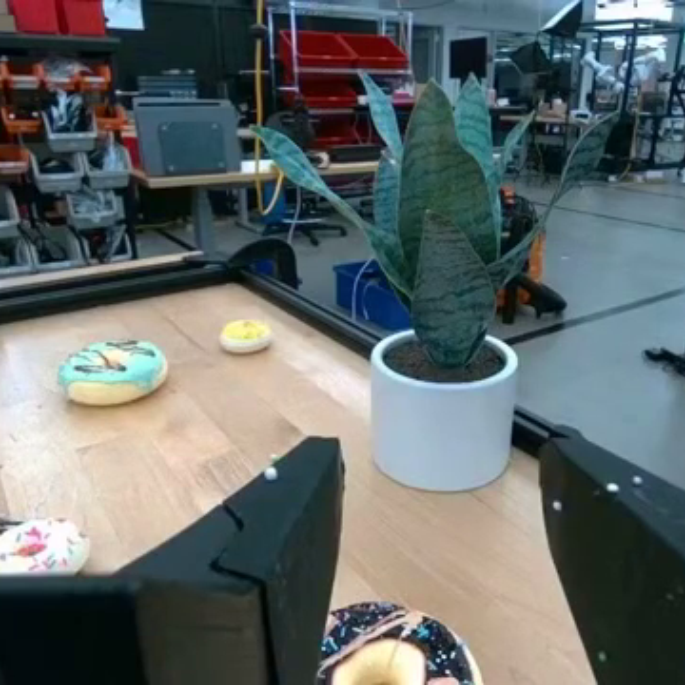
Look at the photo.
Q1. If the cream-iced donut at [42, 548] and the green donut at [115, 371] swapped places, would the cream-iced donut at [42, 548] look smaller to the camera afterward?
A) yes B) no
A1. A) yes

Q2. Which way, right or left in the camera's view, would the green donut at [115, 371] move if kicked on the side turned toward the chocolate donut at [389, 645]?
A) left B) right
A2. A) left

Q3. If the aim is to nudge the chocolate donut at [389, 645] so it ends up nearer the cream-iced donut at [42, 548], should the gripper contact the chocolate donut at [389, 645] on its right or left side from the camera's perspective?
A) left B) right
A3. B) right

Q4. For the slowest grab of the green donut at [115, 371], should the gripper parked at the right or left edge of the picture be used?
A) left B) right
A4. B) right

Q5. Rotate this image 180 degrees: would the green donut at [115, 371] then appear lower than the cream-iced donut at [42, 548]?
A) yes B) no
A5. A) yes

